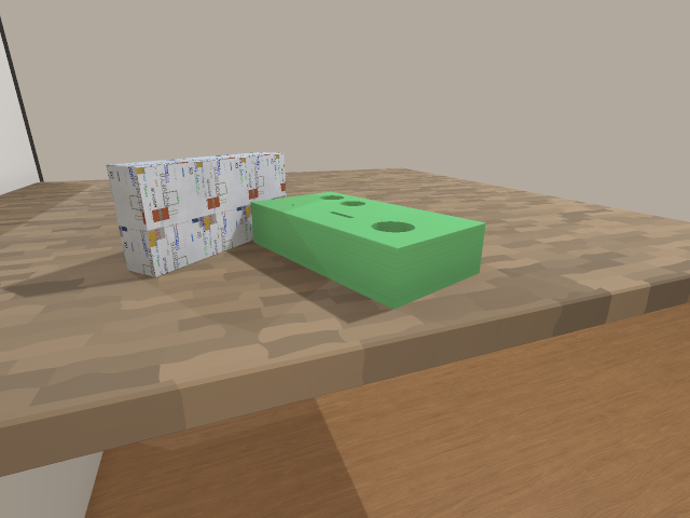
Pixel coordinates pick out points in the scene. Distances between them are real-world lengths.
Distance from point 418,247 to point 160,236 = 221mm
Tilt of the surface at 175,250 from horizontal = 90°
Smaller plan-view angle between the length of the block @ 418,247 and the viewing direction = 40°
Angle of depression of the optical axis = 19°
